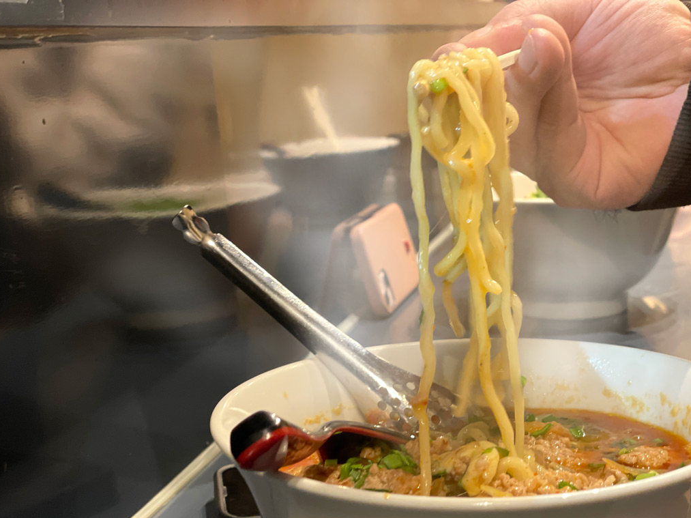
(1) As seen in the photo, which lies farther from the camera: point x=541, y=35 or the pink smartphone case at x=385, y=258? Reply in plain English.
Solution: As for point x=541, y=35 and the pink smartphone case at x=385, y=258, the farther away is the pink smartphone case at x=385, y=258.
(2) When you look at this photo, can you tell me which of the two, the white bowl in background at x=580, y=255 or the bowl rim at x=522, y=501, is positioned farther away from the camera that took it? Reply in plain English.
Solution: Measured from the camera, the farther of the white bowl in background at x=580, y=255 and the bowl rim at x=522, y=501 is the white bowl in background.
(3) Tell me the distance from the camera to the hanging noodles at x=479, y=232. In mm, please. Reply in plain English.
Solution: The camera is separated from the hanging noodles at x=479, y=232 by 460 millimetres.
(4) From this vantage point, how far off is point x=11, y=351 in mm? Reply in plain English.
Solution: The range from the camera to point x=11, y=351 is 414 millimetres.
